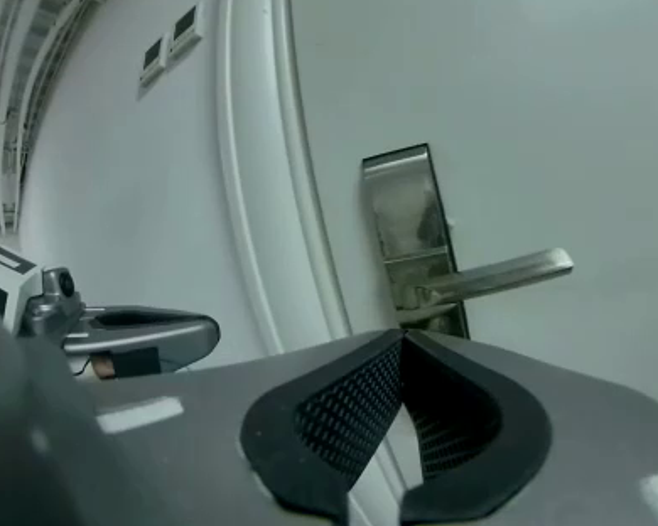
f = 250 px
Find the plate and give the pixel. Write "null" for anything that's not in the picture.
(404, 213)

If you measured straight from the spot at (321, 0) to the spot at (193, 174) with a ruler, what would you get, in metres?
0.297

